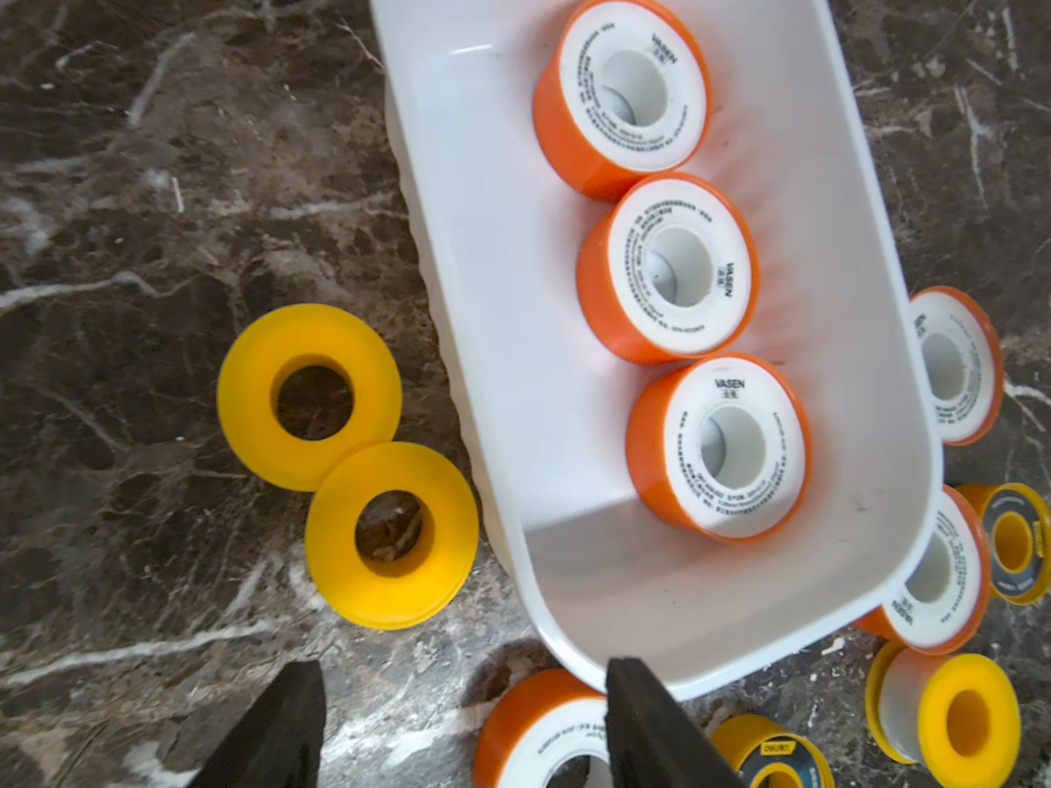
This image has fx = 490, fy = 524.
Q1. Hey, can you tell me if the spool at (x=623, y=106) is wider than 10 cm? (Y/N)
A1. N

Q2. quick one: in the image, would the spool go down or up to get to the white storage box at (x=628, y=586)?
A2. Down

